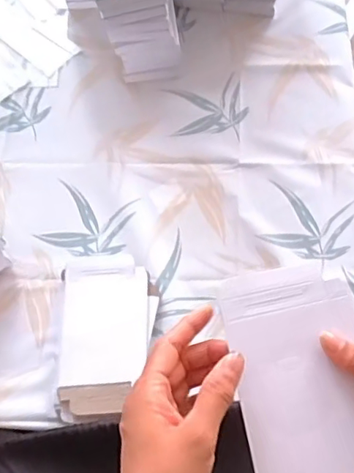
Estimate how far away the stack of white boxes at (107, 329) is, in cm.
65.3
